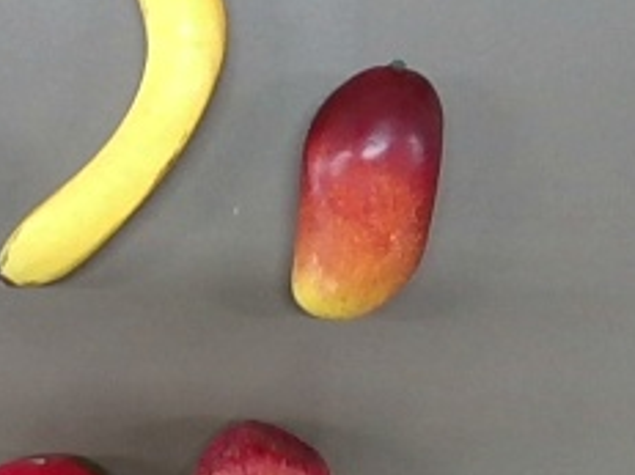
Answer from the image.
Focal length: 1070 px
- Turn this picture upside down. Is the red-yellow mango-shaped fruit at pixel (372, 146) then on the left or right of the banana? Format: JSON
- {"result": "left"}
- Someone faces the lens and wants the red-yellow mango-shaped fruit at pixel (372, 146). Starting from the banana, which way should they reach, their right or left? Format: JSON
- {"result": "left"}
